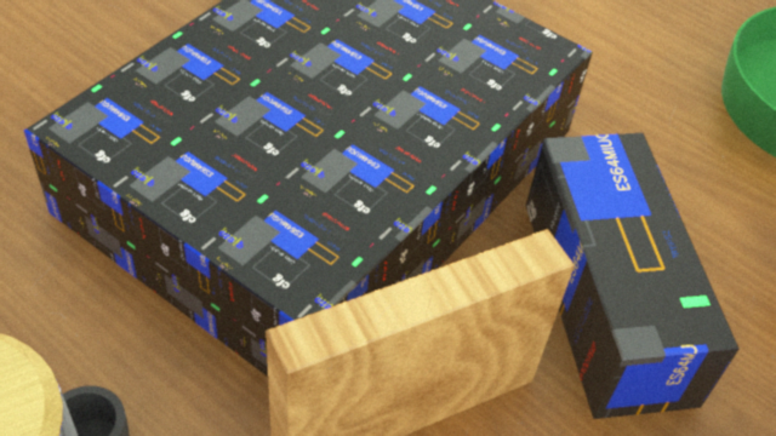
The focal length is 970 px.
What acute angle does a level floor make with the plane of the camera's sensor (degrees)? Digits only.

40

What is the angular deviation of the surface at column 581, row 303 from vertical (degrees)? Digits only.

0

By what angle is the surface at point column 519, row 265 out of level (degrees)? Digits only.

0

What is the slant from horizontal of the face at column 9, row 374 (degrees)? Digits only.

0

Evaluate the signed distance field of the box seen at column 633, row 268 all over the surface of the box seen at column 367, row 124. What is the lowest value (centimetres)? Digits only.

1

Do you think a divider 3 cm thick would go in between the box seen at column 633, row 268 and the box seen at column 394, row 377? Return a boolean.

False

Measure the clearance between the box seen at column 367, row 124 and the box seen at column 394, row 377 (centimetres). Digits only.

1

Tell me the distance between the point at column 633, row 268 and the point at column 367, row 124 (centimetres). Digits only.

13

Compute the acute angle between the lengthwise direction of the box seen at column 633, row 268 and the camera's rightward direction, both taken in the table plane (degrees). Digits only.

81

